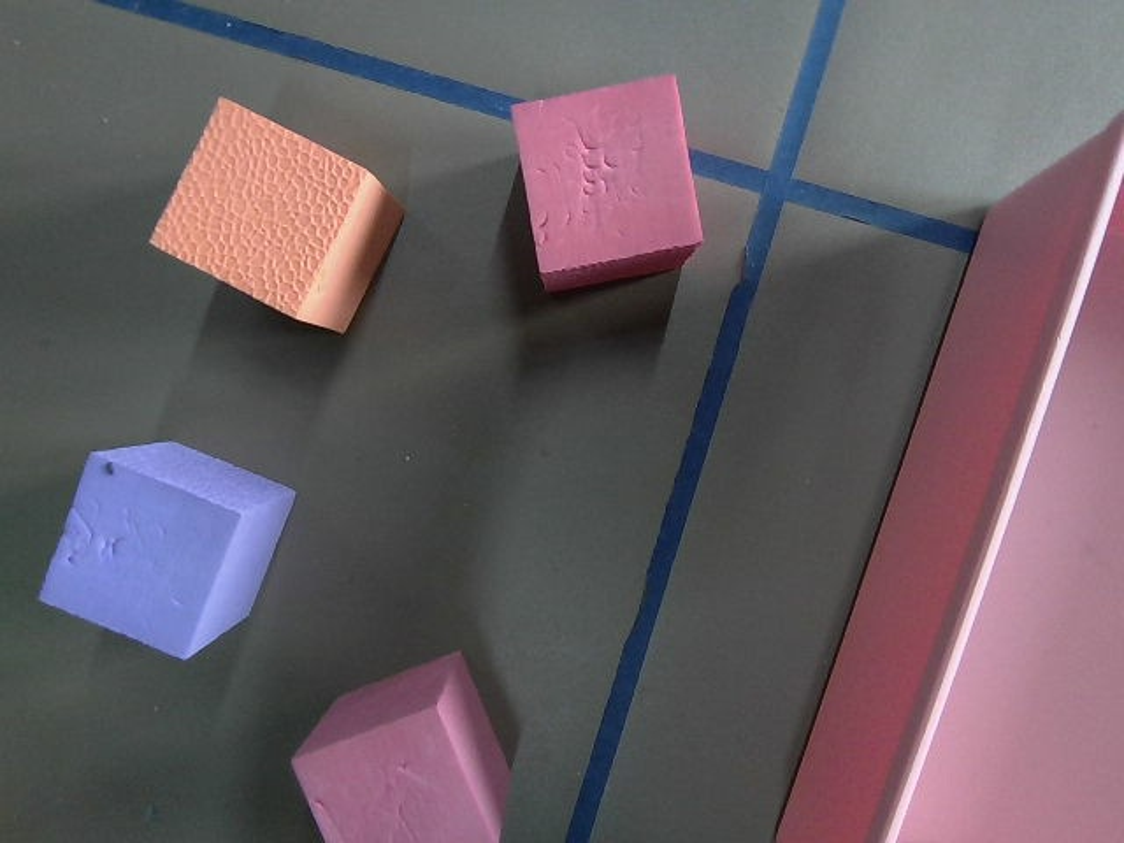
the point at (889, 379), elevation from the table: 0 millimeters
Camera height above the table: 350 millimeters
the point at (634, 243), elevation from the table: 57 millimeters
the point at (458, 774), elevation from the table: 57 millimeters
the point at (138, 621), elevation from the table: 58 millimeters
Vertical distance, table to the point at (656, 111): 58 millimeters
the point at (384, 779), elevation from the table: 58 millimeters
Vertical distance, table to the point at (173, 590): 58 millimeters
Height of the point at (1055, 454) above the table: 0 millimeters
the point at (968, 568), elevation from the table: 94 millimeters
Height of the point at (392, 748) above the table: 57 millimeters
